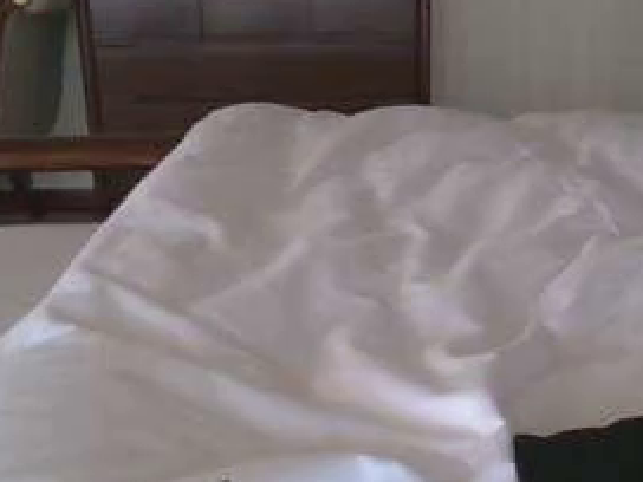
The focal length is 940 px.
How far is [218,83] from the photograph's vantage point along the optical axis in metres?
3.169

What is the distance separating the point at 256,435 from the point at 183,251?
1.171ft

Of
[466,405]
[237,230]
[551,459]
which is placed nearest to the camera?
[551,459]

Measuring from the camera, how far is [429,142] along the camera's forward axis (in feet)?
4.201

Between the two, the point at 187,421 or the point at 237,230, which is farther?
the point at 237,230

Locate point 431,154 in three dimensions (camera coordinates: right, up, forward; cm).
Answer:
(14.4, 11.1, 121.4)

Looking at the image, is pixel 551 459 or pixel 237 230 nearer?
pixel 551 459

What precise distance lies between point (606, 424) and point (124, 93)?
9.453ft

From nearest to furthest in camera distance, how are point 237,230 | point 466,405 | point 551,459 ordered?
1. point 551,459
2. point 466,405
3. point 237,230

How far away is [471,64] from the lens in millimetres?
3651

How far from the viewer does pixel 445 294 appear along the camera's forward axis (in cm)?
68.9

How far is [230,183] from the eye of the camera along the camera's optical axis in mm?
1063

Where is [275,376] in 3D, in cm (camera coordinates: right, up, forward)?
(-2.8, -8.4, 57.6)

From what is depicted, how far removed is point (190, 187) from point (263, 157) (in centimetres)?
24.7

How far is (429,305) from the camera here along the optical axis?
67.3 cm

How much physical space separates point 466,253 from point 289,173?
0.416 meters

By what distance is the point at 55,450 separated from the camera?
0.388 m

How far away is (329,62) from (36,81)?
96.9cm

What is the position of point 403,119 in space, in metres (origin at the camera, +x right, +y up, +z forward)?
(0.132, 0.193, 1.498)

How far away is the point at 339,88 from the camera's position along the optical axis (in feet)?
10.414

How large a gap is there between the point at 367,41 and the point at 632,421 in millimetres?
2798

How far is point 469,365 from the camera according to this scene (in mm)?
542
